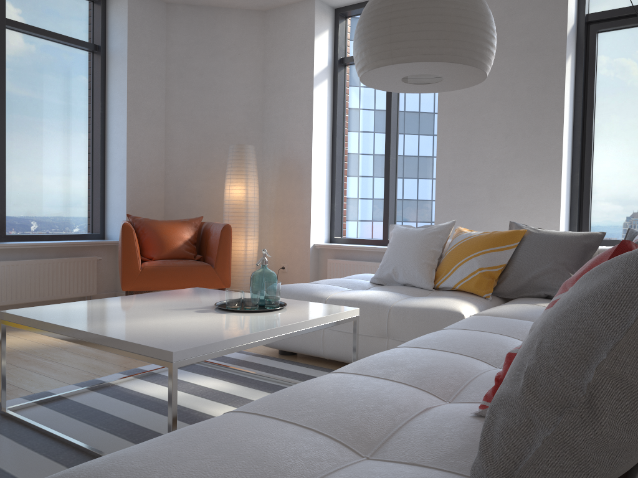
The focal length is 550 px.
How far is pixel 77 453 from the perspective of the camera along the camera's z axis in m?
1.95

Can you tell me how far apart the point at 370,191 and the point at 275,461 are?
4743 millimetres

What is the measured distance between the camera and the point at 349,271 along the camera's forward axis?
17.2ft

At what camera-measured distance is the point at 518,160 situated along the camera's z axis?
4.29 meters

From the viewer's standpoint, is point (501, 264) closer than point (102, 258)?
Yes

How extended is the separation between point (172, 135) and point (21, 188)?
148cm

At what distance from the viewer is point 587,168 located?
439cm

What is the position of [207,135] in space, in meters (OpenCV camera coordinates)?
(-1.15, -1.07, 5.69)

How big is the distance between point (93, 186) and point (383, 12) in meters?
4.19

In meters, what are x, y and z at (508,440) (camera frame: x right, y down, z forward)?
(0.26, 0.28, 0.75)

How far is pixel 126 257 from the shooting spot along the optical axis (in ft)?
14.1

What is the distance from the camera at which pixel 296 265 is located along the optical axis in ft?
18.3

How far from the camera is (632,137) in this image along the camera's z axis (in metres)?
4.24

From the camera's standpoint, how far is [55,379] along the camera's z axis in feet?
9.30

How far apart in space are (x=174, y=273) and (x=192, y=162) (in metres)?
1.64

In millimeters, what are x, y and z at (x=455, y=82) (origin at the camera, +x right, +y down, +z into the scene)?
(596, -683, 2409)

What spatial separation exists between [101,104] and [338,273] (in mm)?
2842

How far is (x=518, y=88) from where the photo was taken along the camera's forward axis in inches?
168

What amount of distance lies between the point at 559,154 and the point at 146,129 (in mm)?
3758

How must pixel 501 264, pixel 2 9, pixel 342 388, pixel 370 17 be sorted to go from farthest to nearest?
pixel 2 9, pixel 501 264, pixel 370 17, pixel 342 388

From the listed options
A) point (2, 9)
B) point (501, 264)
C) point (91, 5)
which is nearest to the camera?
point (501, 264)

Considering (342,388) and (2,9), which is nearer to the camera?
(342,388)
